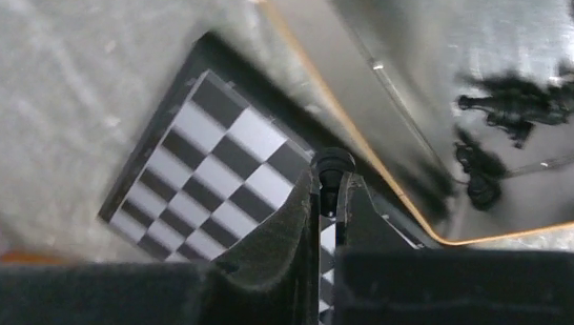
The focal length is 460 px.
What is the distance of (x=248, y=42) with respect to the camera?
272mm

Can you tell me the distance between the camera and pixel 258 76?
0.918 ft

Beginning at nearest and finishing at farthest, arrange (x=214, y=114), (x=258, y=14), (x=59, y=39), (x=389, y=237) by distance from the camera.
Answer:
(x=389, y=237) → (x=258, y=14) → (x=214, y=114) → (x=59, y=39)

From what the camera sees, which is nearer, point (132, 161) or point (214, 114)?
point (214, 114)

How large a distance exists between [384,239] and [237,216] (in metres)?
0.29

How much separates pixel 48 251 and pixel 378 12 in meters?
0.59

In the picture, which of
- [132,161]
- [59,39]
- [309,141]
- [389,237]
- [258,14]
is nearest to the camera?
[389,237]

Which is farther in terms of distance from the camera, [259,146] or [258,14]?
[259,146]

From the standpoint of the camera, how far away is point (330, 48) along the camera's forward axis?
0.22 m

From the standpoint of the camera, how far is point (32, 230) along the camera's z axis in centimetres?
62.6

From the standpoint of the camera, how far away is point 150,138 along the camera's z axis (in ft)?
1.16

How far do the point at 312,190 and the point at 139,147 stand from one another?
10.61 inches

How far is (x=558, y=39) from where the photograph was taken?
0.19 metres

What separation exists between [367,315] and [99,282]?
20 millimetres

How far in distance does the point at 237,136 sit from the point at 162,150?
77mm

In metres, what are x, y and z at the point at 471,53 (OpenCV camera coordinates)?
(0.090, -0.053, 0.210)

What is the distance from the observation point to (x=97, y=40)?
1.087 ft

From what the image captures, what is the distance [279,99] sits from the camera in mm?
281

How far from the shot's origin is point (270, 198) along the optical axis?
33.4 cm

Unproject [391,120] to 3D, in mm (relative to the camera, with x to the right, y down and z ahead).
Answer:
(57, -23, 242)

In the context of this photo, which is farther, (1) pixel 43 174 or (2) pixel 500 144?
(1) pixel 43 174

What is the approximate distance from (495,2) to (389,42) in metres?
0.06

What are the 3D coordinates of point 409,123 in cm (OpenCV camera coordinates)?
(7.0, -2.2, 25.4)
